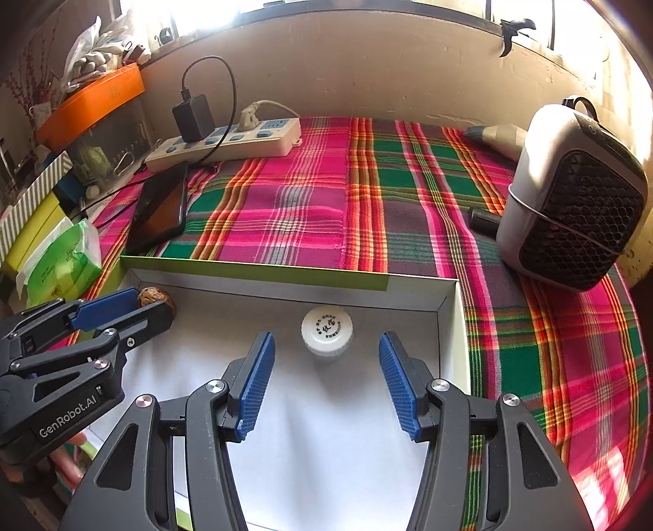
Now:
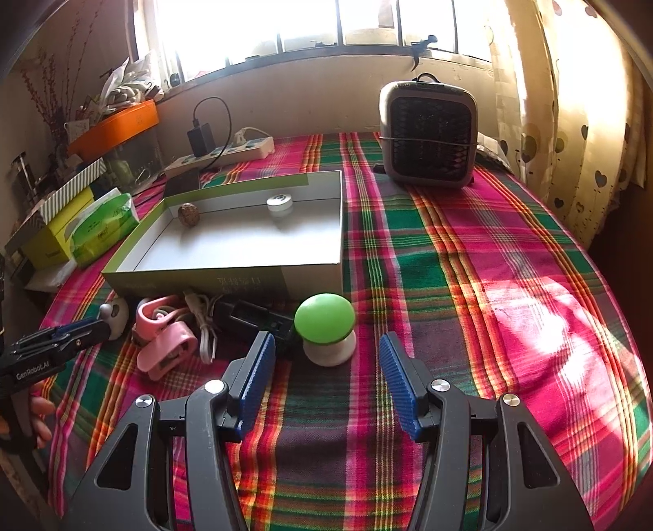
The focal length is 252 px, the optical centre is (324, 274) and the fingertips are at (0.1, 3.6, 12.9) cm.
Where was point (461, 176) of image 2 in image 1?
[592, 287]
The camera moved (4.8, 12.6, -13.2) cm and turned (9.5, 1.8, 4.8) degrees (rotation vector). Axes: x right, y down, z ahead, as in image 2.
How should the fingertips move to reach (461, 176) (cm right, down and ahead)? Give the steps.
In image 1: (592, 287)
Lens distortion: too large to triangulate
Estimated depth ≈ 24.9 cm
Right of the camera ≈ 16.1 cm
Down from the camera ≈ -11.6 cm
Offset = (right, down, depth) - fingertips = (16.1, -11.6, 24.9) - (0.1, 3.6, 12.9) = (16.0, -15.2, 12.0) cm
If I closed now, would that point be between the fingertips? no
